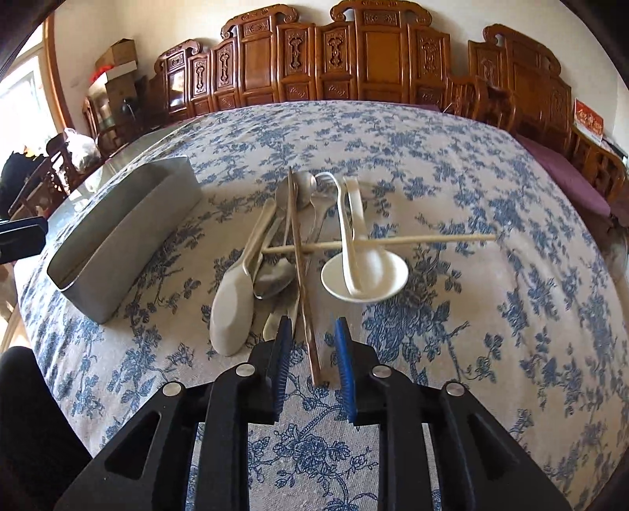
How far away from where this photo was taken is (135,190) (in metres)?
0.267

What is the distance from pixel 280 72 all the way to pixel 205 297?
4.602 feet

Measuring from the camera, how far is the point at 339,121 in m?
0.421

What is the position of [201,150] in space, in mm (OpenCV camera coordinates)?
(-210, -217, 386)

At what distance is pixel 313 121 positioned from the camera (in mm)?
431

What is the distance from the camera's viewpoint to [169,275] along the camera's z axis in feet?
0.625

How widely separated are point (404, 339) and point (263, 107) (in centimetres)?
71.9

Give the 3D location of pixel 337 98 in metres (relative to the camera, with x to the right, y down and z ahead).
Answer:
(0.129, -0.883, 1.053)

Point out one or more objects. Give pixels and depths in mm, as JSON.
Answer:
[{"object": "pale chopstick", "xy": [393, 242], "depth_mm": 176}, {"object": "dark brown chopstick", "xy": [301, 275], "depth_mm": 168}, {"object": "blue flowered cloth", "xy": [472, 315], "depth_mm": 139}]

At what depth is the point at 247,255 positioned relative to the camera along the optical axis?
0.179 meters

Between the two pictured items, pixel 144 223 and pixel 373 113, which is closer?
pixel 144 223

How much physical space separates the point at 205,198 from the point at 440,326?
0.916 feet

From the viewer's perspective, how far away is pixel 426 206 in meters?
0.219

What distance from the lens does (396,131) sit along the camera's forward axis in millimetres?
370

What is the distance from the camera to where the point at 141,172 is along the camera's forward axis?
0.873 feet

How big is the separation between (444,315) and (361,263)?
6.8cm

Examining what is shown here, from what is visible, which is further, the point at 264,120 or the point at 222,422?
the point at 264,120

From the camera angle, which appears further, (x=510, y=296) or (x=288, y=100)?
(x=288, y=100)
